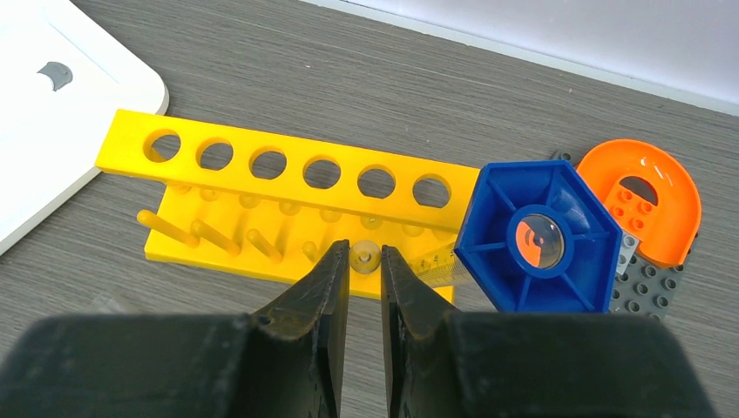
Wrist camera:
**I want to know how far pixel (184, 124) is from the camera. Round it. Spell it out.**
twenty-two centimetres

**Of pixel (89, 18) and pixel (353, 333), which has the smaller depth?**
pixel (353, 333)

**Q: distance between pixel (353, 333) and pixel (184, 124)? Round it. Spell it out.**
eighteen centimetres

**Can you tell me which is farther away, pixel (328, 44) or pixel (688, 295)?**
pixel (328, 44)

